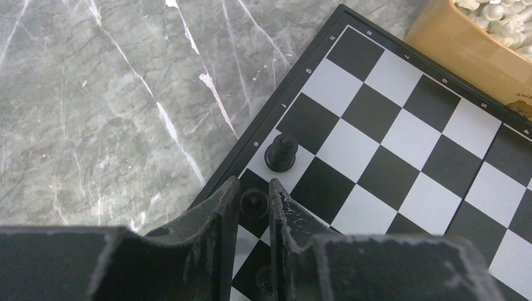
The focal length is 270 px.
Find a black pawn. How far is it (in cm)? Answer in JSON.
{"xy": [280, 155], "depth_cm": 15.3}
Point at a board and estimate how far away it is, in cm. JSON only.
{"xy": [413, 165], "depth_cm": 17.8}
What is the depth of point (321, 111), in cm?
18.2
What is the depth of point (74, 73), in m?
0.20
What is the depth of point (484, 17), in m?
0.21
